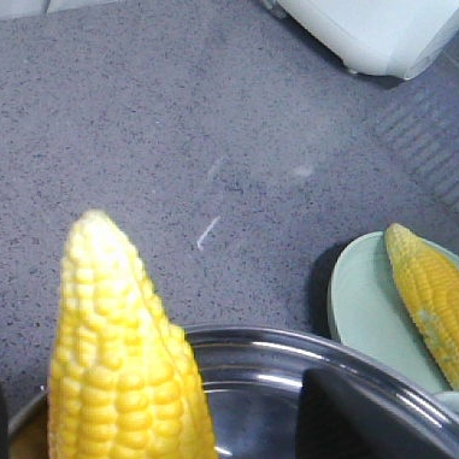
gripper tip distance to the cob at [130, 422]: 1.9 centimetres
